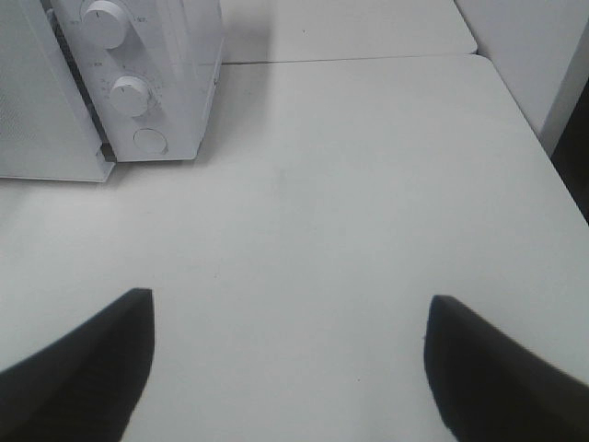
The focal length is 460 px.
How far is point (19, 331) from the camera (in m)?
0.404
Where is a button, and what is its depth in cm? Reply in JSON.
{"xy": [150, 140], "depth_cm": 50.7}
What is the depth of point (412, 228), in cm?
45.6
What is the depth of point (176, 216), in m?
0.486
